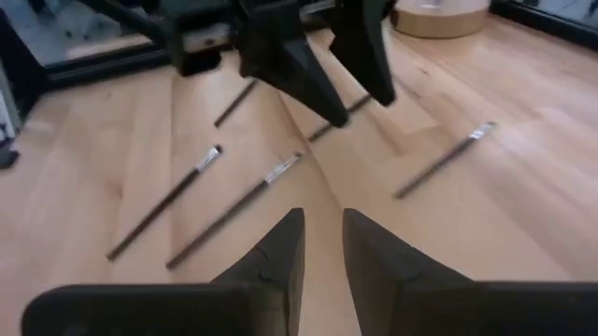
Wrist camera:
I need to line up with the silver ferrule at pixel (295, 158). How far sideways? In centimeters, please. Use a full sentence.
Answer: Compared with the fingertips, the silver ferrule at pixel (295, 158) sits off to the side by 1.1 centimeters to the left.
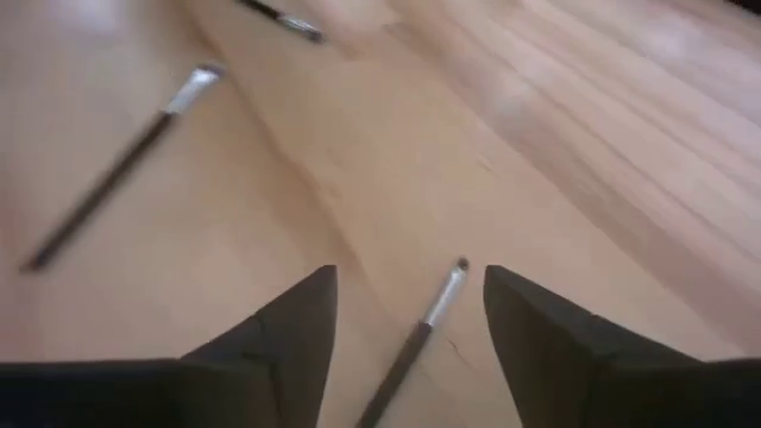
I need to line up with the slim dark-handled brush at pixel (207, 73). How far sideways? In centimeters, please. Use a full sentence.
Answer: Compared with the fingertips, the slim dark-handled brush at pixel (207, 73) sits off to the side by 12.0 centimeters to the left.
